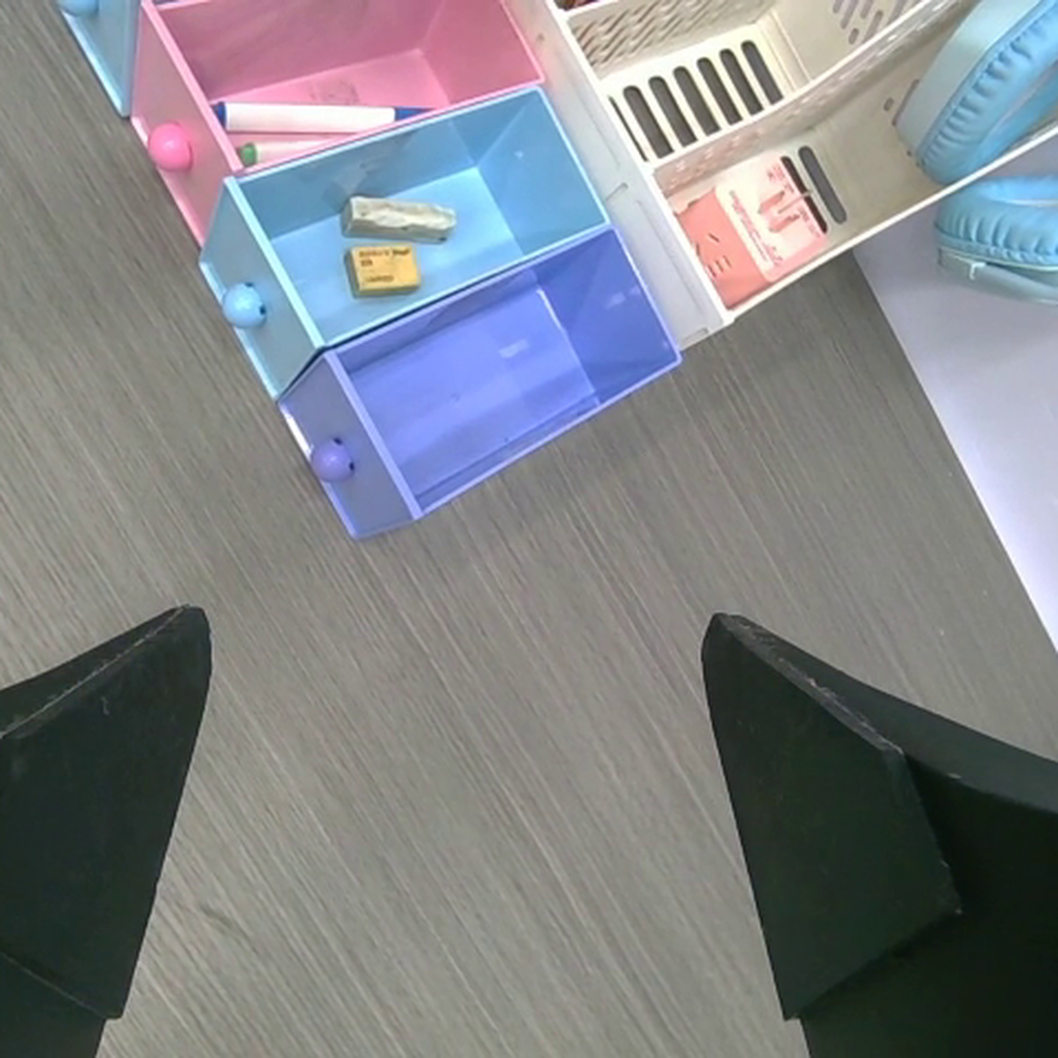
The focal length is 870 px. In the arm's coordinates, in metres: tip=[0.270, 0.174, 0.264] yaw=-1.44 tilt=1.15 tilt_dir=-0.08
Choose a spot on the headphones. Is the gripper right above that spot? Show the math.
Headphones: at (1054, 241)
Spot straight below the gripper: (215, 687)
Error right in the image ≈ 0.359 m
Error up in the image ≈ 0.218 m
Image right, in the arm's axes = (cos(yaw), sin(yaw)) = (cos(-1.44), sin(-1.44)) = (0.130, -0.991)
Image up, in the arm's axes = (-sin(yaw), cos(yaw)) = (0.991, 0.130)
Move = error right × image right + error up × image up = 0.359 × (0.130, -0.991) + 0.218 × (0.991, 0.130) = (0.263, -0.327) m
Target = tip + move = (0.270, 0.174) + (0.263, -0.327) = (0.533, -0.153) m
Distance to move = √(0.263² + (-0.327)²) = 0.420 m
Lined up (within 0.02 m)? 0.420 ≥ 0.02, so no
